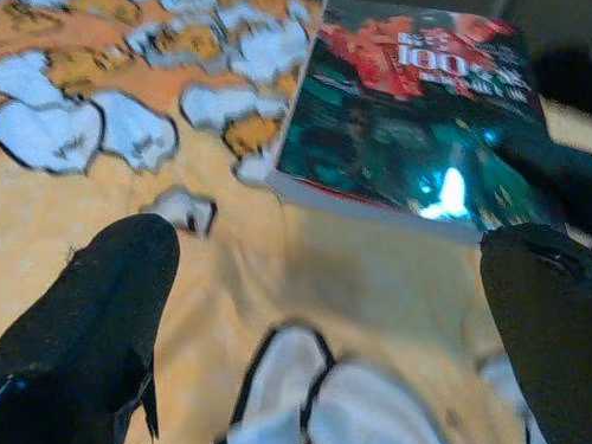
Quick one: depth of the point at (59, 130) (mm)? 463 millimeters
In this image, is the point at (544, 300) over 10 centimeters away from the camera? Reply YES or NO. NO
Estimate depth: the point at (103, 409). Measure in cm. 6.8 centimeters
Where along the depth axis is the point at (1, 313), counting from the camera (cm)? 27.7 centimeters
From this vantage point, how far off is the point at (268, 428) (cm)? 23.5 centimeters
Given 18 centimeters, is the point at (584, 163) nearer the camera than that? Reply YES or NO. NO
